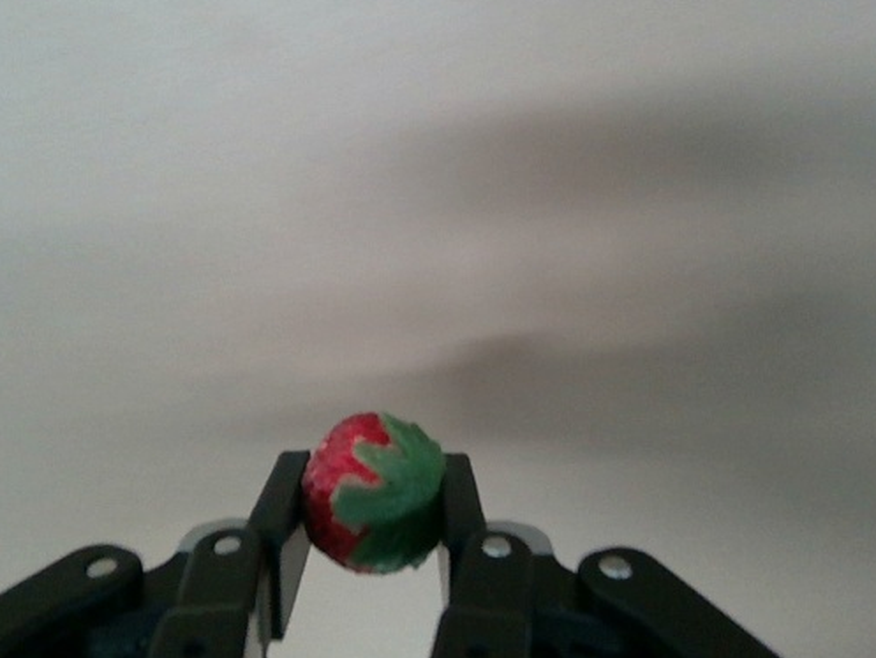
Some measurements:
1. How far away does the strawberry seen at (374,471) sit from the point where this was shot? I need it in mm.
132
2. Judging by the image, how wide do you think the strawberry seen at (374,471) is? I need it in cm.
2.7
